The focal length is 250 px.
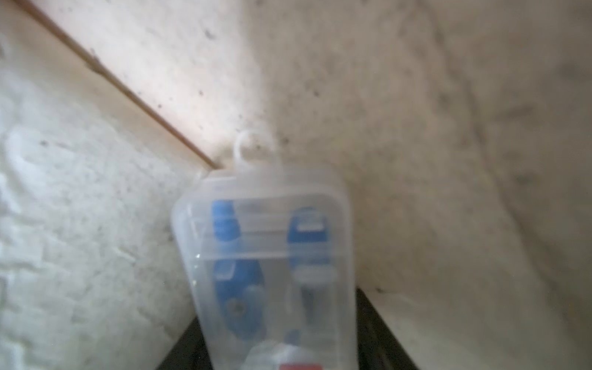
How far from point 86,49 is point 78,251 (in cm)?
5.1

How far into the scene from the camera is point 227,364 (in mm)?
78

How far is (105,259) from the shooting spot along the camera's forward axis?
0.242ft

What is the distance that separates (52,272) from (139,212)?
0.084ft

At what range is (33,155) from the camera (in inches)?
2.44

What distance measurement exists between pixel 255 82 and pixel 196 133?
23 millimetres

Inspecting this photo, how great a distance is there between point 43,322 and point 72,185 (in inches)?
1.48

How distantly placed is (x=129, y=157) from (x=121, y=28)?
32 mm

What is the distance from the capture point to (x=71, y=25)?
0.188 feet

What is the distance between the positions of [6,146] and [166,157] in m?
0.036

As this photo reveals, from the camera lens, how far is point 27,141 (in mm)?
61

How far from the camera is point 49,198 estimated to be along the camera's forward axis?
6.5 cm

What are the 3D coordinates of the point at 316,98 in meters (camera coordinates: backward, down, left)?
(-0.074, -0.025, -0.006)

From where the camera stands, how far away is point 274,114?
74 mm

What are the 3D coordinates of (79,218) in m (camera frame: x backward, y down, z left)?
(-0.069, 0.009, 0.061)

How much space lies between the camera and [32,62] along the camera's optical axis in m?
0.060

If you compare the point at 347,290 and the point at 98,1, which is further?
the point at 347,290

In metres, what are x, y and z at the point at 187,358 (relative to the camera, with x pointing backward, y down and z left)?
(-0.067, 0.042, 0.028)

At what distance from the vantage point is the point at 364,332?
3.06 inches
